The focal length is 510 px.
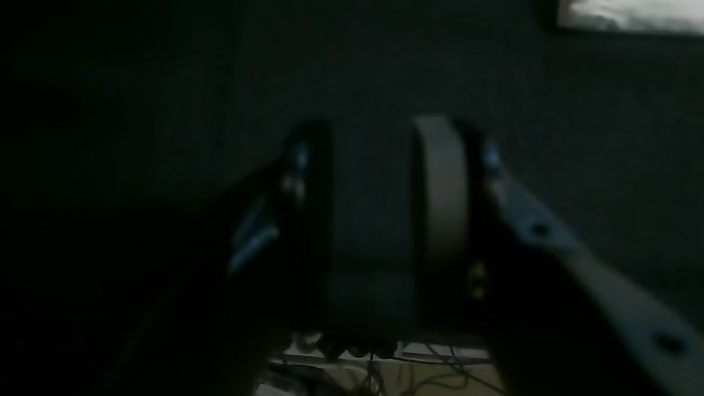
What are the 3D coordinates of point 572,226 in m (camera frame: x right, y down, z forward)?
(0.072, 0.009, 0.164)

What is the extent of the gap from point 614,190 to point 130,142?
0.17m

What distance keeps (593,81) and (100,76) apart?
0.587 ft

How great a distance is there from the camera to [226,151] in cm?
18.3

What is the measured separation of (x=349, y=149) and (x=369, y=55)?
3.5 centimetres

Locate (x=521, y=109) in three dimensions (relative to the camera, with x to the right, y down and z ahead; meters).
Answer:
(0.058, -0.030, 0.172)

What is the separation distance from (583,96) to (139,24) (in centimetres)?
16.5

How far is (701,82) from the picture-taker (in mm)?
166

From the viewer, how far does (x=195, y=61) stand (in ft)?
0.62

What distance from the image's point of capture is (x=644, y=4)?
16.9 cm

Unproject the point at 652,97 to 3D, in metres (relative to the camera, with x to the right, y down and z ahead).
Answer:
(0.103, -0.034, 0.168)

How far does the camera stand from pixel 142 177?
186 millimetres

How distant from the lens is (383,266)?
6.75 inches

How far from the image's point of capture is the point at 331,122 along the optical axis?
18.0cm

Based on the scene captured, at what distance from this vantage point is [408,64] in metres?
0.18

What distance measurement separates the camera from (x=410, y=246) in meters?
0.17

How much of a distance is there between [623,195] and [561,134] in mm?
29
